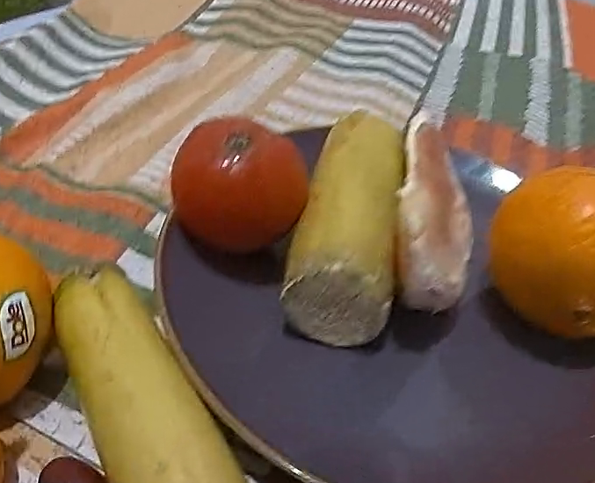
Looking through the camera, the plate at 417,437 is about 0.160 m away.
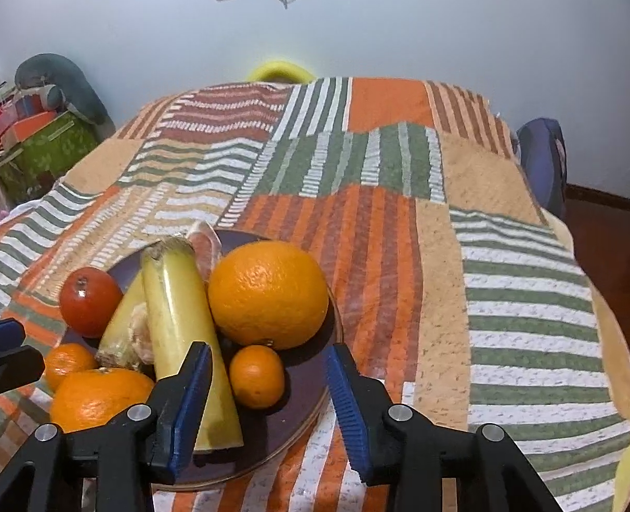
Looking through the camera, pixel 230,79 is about 1.154 m away.
